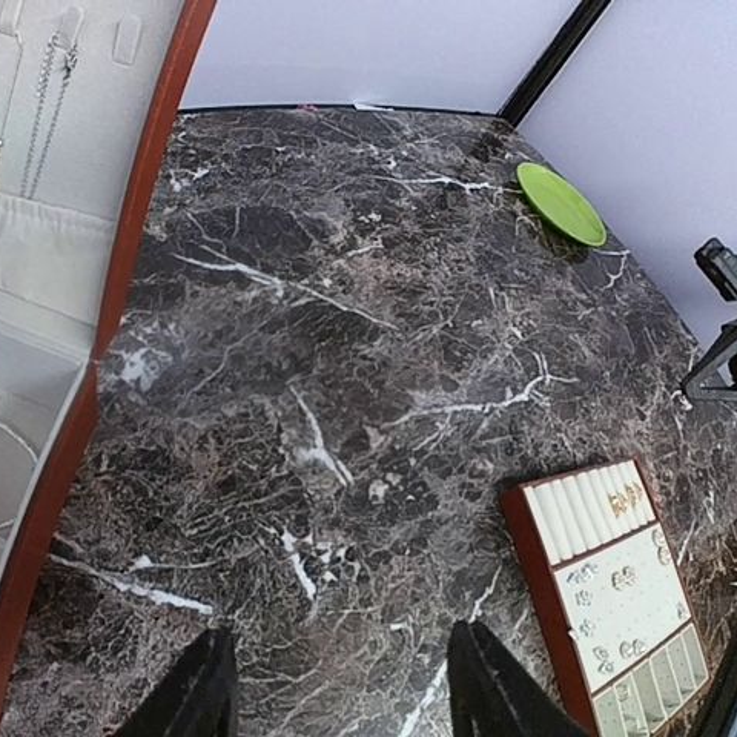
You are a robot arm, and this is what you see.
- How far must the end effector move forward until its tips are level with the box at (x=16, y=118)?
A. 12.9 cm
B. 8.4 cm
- A
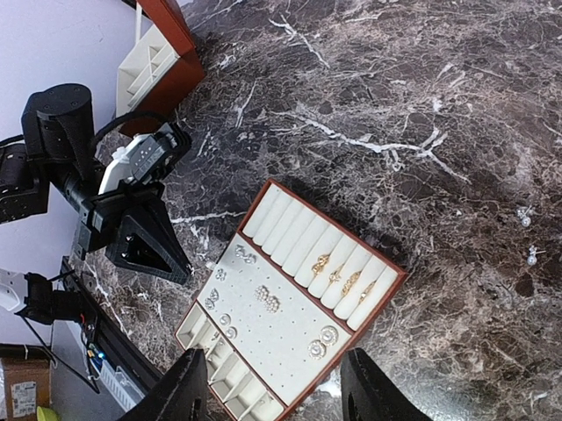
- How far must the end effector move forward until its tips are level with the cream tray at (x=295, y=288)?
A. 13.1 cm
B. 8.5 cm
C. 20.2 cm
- A
